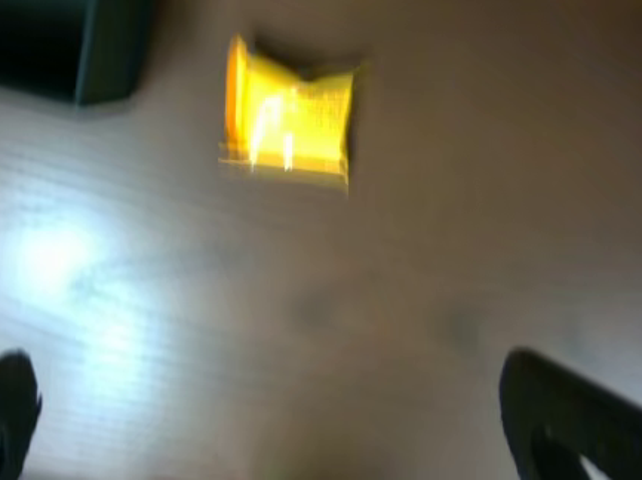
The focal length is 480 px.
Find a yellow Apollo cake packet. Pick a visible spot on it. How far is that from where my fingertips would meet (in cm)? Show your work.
Where the fingertips would meet: at (259, 387), depth: about 9.5 cm
Yellow Apollo cake packet: at (286, 110), depth: about 23.8 cm
Ahead = object depth - fingertip depth = 23.8 - 9.5 = 14.3 cm
Right of the fingertips: about 1.3 cm
Down from the fingertips: about -8.5 cm
Distance = sqrt(ahead^2 + right^2 + down^2) = sqrt(14.3^2 + 1.3^2 + (-8.5)^2) = 16.7 cm
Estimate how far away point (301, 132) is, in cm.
24.2
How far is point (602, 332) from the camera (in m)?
0.303
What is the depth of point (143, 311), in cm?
29.5
